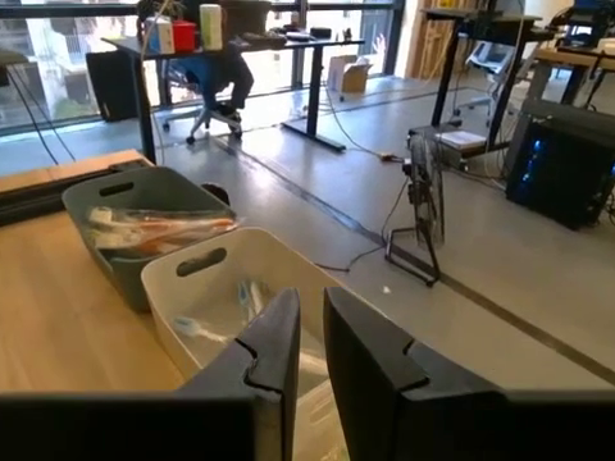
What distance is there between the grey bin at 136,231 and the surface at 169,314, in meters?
0.136 meters
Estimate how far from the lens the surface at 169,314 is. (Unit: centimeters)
39.3 centimeters
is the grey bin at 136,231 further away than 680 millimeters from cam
no
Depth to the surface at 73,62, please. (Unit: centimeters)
311.0 centimeters
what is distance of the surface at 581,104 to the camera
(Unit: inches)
121.5 inches
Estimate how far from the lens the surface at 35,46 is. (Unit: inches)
115.4 inches
